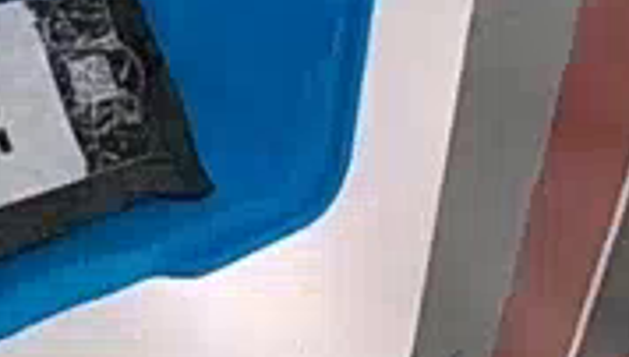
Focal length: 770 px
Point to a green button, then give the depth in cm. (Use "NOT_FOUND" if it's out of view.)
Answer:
NOT_FOUND
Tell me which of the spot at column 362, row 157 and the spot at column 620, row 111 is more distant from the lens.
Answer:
spot at column 620, row 111
